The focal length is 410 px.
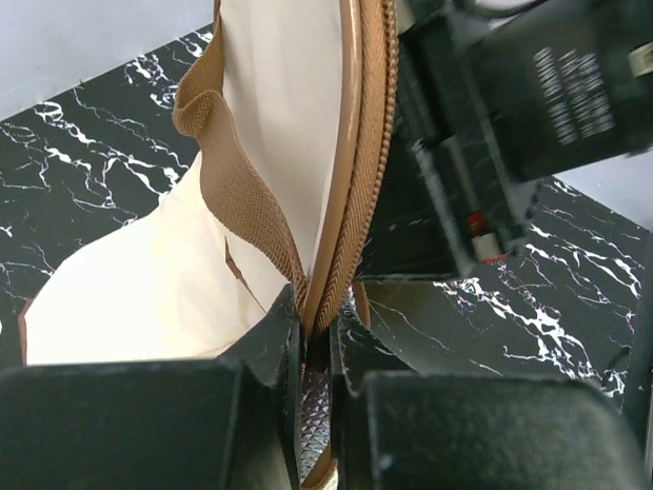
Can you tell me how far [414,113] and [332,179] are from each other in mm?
66

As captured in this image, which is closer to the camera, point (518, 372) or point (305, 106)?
point (305, 106)

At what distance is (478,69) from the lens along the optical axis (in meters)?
0.134

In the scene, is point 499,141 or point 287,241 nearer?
point 287,241

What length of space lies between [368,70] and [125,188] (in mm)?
416

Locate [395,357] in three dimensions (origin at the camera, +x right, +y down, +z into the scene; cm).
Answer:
(1.5, 2.4, 8.7)

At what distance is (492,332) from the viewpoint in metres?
0.417

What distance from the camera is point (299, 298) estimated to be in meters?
0.104

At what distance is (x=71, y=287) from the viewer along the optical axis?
0.347m

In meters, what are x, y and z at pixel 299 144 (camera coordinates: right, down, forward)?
(-0.007, -0.025, 0.103)

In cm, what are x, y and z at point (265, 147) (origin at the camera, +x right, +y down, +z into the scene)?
(-1.8, -2.8, 11.9)

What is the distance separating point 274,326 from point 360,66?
64 millimetres

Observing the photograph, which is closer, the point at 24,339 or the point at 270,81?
the point at 270,81

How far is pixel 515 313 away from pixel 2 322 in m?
0.479

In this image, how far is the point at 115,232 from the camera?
392 mm

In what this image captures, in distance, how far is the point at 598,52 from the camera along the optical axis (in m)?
0.116

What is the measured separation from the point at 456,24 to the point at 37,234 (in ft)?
1.332

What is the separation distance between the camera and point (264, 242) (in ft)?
0.383

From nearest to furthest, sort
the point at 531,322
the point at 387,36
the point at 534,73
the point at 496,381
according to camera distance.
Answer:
the point at 496,381 < the point at 387,36 < the point at 534,73 < the point at 531,322

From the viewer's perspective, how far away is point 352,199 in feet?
0.276

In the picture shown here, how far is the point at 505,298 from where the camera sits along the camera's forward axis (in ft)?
1.460

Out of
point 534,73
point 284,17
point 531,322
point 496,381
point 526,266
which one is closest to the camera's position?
point 496,381

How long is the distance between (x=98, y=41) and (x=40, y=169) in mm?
186
